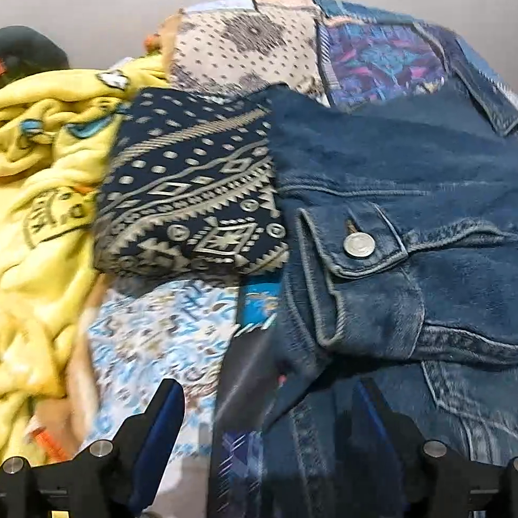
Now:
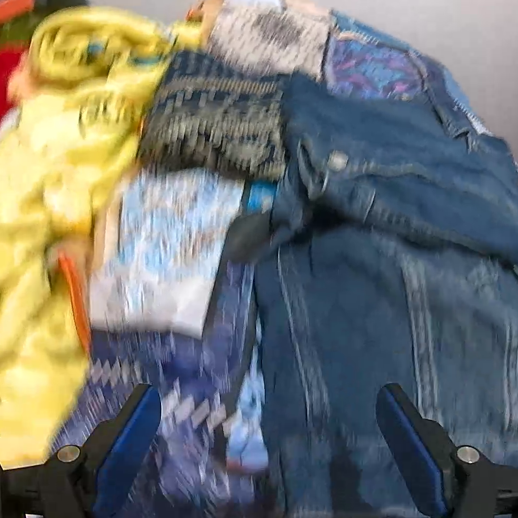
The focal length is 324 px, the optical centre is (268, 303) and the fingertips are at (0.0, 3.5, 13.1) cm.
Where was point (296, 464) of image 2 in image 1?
out of view
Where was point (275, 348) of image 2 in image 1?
out of view
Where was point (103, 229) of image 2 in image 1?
[76, 382]
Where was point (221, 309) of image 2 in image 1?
[225, 495]
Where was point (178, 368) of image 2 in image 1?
out of view
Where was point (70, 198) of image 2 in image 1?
[27, 351]
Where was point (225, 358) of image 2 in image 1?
out of view
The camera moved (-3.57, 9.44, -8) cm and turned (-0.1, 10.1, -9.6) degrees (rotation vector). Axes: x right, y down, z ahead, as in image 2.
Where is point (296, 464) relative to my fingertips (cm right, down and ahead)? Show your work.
Same point in image 1: out of view, so can't triangulate
Estimated depth ≈ 15.7 cm
Right of the camera ≈ 1.5 cm
Down from the camera ≈ 8.6 cm
From the fingertips = (right, down, depth) - fingertips = (1.5, 8.6, 15.7) - (0.0, 3.5, 13.1) = (1.5, 5.1, 2.6) cm
Between the fingers? no
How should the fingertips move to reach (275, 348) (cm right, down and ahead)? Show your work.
Same point in image 1: out of view, so can't triangulate
Estimated depth ≈ 20.8 cm
Right of the camera = (x - centre x) × depth / focal length = (275 - 268) × 20.8 / 324 = 0.4 cm
Down from the camera = (y - centre y) × depth / focal length = (348 - 303) × 20.8 / 324 = 2.9 cm
From the fingertips = (right, down, depth) - fingertips = (0.4, 2.9, 20.8) - (0.0, 3.5, 13.1) = (0.4, -0.6, 7.7) cm
Between the fingers? no
